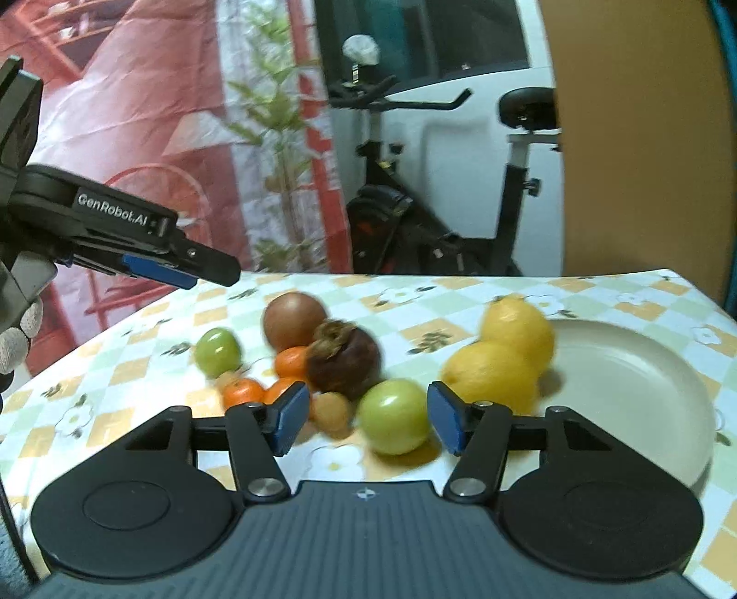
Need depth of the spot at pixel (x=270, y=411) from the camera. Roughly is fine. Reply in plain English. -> Maybe 100mm.
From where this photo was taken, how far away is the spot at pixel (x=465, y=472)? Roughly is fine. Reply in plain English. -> I'd say 61mm.
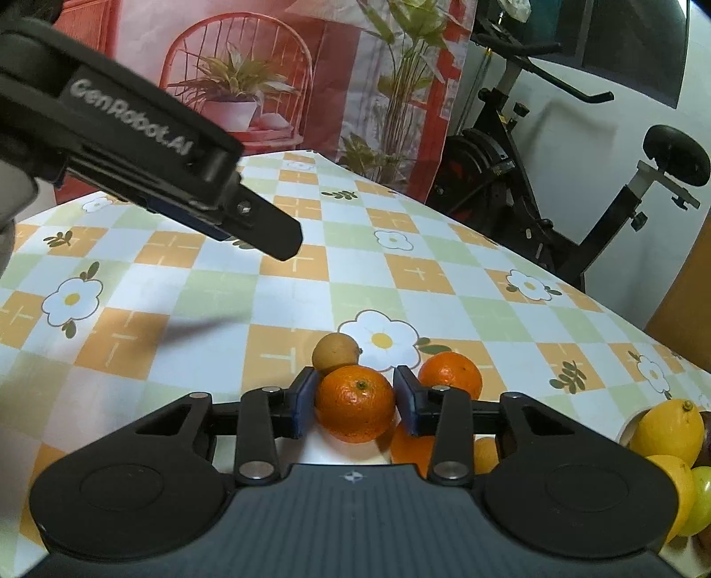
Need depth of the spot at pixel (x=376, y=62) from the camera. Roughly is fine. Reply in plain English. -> Maybe 756mm.
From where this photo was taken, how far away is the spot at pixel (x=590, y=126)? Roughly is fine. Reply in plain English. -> I'd say 815mm.
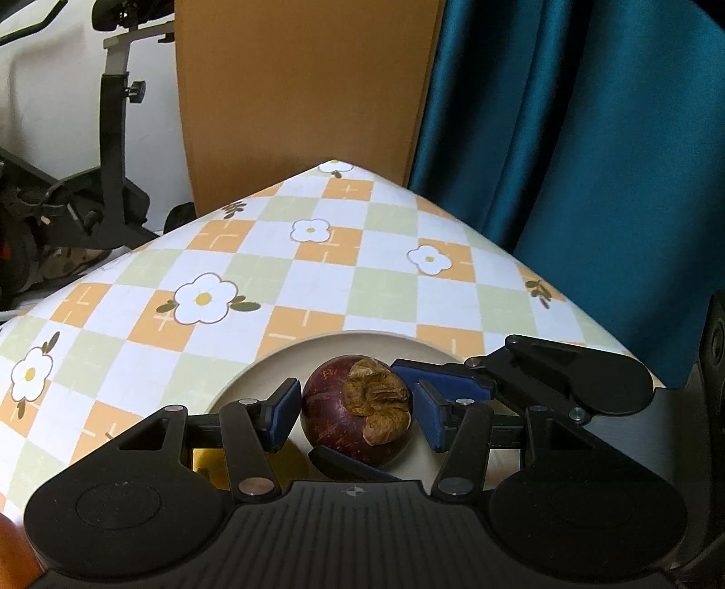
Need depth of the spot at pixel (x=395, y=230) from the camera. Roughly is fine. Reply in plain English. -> Maybe 322mm.
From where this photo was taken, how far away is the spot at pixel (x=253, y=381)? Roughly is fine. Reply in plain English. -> I'd say 178mm.
